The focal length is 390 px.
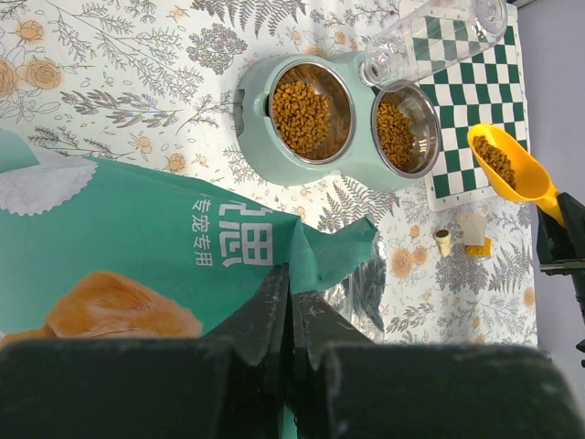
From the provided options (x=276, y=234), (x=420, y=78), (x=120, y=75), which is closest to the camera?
(x=276, y=234)

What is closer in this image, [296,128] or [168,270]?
[168,270]

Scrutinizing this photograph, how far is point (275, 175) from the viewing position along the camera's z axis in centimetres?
47.0

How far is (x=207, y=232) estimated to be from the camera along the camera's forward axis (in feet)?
0.555

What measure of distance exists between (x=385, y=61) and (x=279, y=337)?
0.444 meters

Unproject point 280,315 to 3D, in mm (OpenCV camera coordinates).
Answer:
(-3, 23, 96)

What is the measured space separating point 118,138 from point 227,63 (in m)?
0.155

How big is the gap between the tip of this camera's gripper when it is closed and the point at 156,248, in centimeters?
6.8

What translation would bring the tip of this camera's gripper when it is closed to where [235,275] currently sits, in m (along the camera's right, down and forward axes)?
(-0.023, 0.004, 0.019)

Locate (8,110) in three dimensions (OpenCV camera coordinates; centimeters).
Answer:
(-25.4, -9.8, 35.1)

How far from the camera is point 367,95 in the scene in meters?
0.501

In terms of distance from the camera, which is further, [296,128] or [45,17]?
[296,128]

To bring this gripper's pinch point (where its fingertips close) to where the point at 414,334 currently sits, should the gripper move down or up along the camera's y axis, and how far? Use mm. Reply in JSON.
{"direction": "down", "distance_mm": 158}

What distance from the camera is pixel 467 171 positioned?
684mm

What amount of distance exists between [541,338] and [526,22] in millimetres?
659

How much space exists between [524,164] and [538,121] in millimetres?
407

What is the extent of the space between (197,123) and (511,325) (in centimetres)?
68.1

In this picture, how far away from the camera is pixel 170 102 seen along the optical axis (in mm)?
425

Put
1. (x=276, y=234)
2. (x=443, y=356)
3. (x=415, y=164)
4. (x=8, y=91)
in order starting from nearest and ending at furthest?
(x=443, y=356) < (x=276, y=234) < (x=8, y=91) < (x=415, y=164)

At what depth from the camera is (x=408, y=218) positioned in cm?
60.6

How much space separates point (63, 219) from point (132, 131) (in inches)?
9.50

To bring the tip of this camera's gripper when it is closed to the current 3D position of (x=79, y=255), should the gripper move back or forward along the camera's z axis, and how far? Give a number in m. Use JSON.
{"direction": "forward", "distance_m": 0.040}

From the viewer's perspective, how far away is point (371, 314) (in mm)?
556

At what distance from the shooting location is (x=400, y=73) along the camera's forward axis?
0.452 meters

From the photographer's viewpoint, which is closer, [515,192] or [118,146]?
[118,146]

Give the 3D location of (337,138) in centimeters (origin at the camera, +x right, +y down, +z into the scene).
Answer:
(5.7, -10.1, 49.3)

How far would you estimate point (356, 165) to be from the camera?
50.3cm
